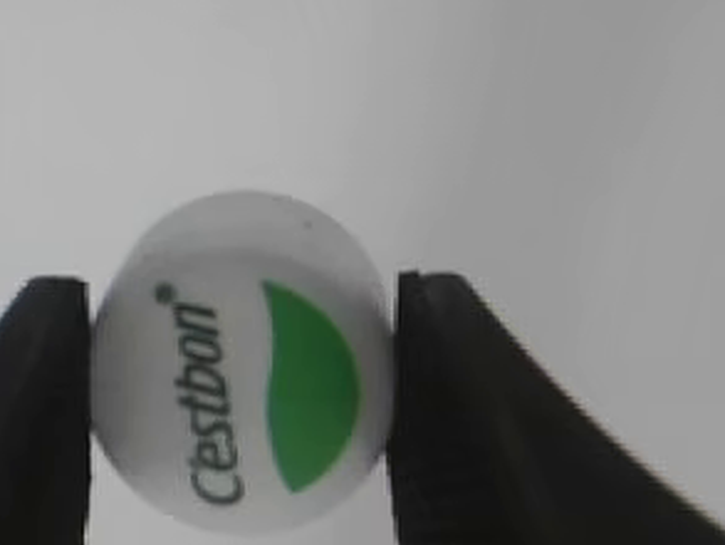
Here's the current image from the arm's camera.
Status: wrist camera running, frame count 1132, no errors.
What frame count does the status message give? 1132 frames
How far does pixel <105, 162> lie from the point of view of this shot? 27.4 cm
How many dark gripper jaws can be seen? Two dark jaws can be seen, one on each side.
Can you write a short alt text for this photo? A round white bottle-cap-like object with a green shape and the word "C'estbon" sits between two dark gripper jaws.
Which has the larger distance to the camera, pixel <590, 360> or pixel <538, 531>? pixel <590, 360>
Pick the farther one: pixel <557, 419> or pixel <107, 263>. pixel <107, 263>
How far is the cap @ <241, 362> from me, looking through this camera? 12.1 cm
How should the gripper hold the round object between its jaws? Grip it evenly from both sides with gentle pressure so it doesn't slip or get crushed.
